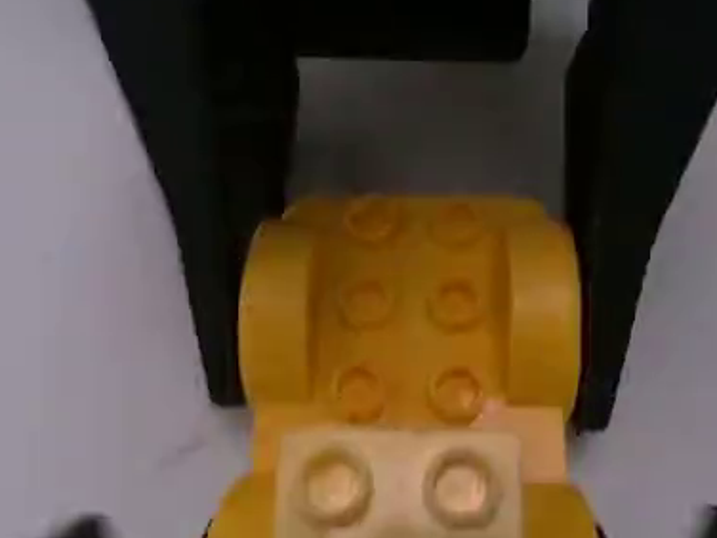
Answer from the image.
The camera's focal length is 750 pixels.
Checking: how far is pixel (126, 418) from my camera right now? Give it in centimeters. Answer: It's about 14.9 cm away.
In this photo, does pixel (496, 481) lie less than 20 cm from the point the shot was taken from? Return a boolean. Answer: True
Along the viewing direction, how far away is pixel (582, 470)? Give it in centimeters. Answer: About 13.7 cm.
